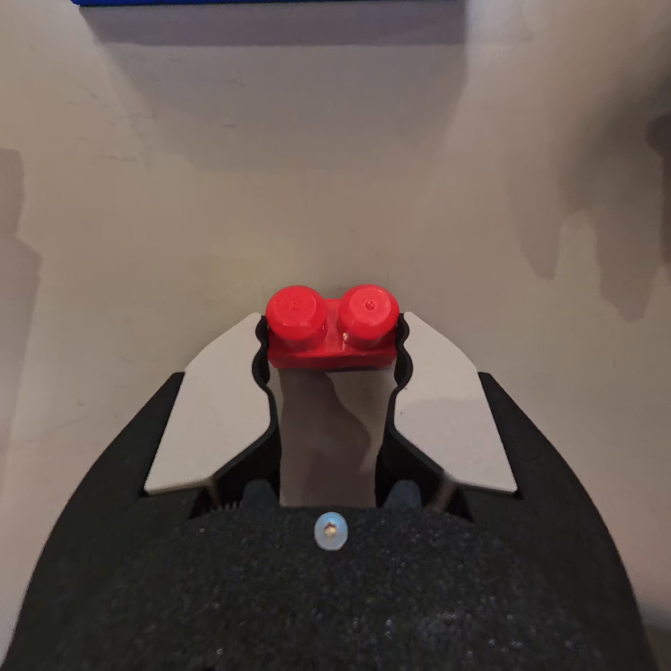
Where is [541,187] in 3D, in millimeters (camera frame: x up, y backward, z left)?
(86, -164, -120)

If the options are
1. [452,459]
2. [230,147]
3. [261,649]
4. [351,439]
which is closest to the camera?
[261,649]

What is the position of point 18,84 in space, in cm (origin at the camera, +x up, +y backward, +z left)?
(17.3, -19.4, 21.8)

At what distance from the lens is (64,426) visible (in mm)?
167

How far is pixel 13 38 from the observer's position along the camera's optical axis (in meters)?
0.198

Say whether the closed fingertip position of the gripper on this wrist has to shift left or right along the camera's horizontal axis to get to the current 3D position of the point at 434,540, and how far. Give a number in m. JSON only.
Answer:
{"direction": "right", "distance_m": 0.018}

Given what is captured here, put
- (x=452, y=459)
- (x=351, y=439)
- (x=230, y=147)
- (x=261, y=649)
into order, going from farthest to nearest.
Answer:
1. (x=230, y=147)
2. (x=351, y=439)
3. (x=452, y=459)
4. (x=261, y=649)

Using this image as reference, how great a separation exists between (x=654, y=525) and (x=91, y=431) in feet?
1.008

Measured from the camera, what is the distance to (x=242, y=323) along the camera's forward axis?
115mm

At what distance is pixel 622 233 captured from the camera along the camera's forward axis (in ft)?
0.519

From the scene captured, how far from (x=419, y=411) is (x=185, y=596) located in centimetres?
6.0

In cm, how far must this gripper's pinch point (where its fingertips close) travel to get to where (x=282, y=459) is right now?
8.5

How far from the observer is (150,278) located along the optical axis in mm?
173

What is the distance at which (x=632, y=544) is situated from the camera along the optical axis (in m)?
0.141

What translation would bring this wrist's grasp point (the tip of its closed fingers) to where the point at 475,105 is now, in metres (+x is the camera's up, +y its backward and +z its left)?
(0.131, -0.029, -0.086)

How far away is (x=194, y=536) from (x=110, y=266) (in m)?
0.189

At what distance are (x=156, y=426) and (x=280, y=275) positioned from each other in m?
0.114

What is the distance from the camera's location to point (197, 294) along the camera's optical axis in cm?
17.1

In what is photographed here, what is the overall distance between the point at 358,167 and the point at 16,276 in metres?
0.226

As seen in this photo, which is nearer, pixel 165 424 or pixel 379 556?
pixel 379 556

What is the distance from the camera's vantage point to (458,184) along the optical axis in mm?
168

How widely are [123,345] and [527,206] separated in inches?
9.95

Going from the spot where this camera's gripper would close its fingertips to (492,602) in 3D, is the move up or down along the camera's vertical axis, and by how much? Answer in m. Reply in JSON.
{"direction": "down", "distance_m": 0.049}

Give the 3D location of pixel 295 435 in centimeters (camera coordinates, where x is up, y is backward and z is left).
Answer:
(-5.6, -15.8, 2.3)

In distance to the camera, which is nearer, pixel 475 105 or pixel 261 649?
pixel 261 649

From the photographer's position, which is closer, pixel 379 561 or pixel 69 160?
pixel 379 561

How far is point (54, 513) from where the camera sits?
6.35 inches
